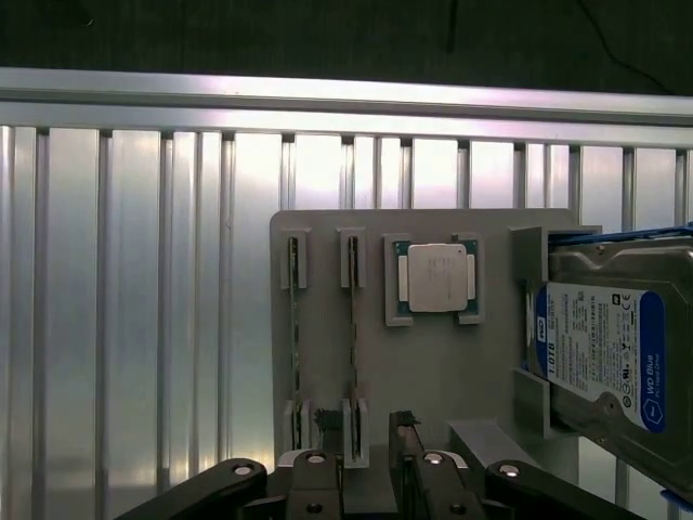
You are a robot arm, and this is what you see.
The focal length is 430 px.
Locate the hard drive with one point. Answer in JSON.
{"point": [605, 346]}
